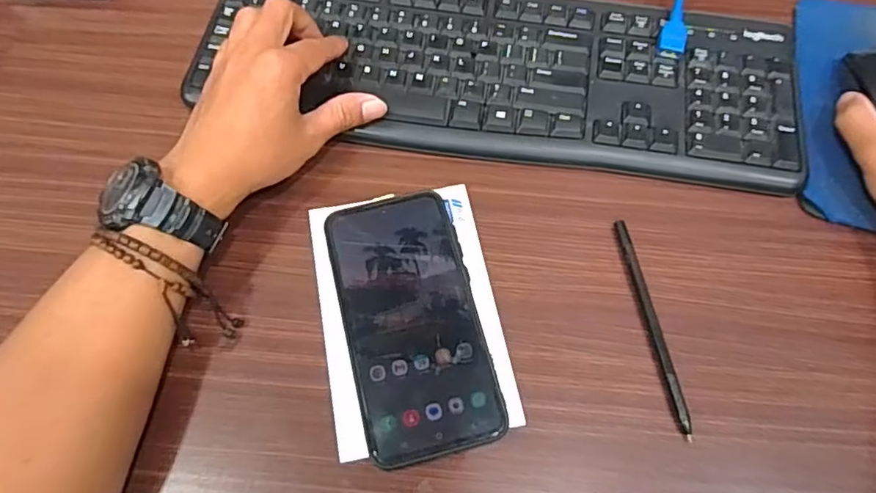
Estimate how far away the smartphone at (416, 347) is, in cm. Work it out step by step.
Edge pixels: (382, 200), (441, 456)
Actual size parallel to the image plane ≈ 16.1 cm
Size in the image = sqrt((441 - 382)^2 + (456 - 200)^2) = 263 px
Focal length ≈ 580 px
Depth = focal length * actual size / size in the image = 580 * 16.1 / 263 = 35.5 cm
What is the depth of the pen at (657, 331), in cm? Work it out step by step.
Edge pixels: (617, 221), (690, 440)
Actual size parallel to the image plane ≈ 14.3 cm
Size in the image = sqrt((690 - 617)^2 + (440 - 221)^2) = 231 px
Depth = focal length * actual size / size in the image = 580 * 14.3 / 231 = 35.9 cm
